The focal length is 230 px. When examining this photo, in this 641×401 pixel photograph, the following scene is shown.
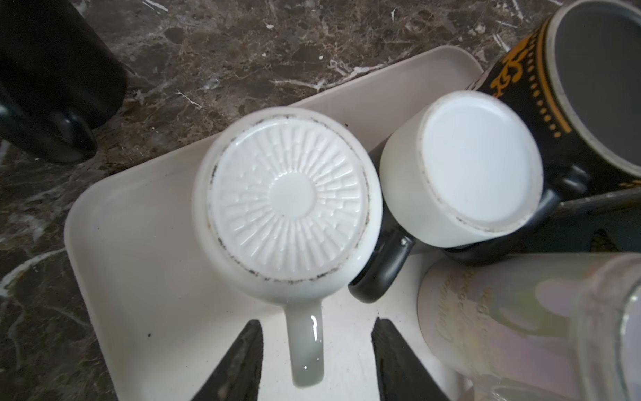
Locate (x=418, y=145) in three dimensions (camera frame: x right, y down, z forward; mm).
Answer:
(44, -24, 106)

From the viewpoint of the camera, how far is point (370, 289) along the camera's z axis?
0.14 meters

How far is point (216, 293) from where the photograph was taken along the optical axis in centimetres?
17.1

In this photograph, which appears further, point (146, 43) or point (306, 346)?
point (146, 43)

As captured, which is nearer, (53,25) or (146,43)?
(53,25)

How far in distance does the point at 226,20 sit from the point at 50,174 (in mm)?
188

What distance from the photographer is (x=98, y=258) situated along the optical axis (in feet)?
0.52

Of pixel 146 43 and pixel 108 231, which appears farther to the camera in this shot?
pixel 146 43

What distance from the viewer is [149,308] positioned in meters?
0.16

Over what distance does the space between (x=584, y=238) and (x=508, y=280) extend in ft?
0.23

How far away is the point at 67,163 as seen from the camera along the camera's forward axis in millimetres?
145

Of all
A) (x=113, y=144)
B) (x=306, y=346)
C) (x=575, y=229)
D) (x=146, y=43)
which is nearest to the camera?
(x=306, y=346)

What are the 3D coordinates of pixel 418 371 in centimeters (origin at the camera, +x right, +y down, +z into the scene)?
(2.8, 4.5, 6.5)

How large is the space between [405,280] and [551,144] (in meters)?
0.13

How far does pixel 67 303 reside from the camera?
0.516 feet

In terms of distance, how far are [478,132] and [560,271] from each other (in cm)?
7.4

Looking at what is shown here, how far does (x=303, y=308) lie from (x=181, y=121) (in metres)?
0.18

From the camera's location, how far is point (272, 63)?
0.22m

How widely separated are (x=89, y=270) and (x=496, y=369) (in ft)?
0.84

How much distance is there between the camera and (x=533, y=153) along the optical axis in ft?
0.38

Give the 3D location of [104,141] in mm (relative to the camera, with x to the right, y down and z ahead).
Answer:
(-171, -43, 183)

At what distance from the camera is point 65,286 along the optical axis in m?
0.16

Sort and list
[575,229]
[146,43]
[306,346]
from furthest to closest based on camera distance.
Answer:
[146,43] → [575,229] → [306,346]
